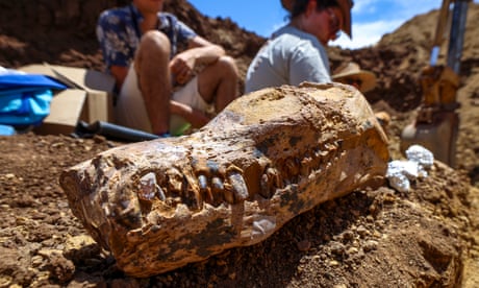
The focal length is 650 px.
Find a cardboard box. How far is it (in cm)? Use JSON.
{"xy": [85, 84], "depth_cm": 295.9}
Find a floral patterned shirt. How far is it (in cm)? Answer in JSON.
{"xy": [130, 33], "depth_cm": 291.9}
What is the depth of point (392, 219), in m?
2.085
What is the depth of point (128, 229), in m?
1.607
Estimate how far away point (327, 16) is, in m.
2.641
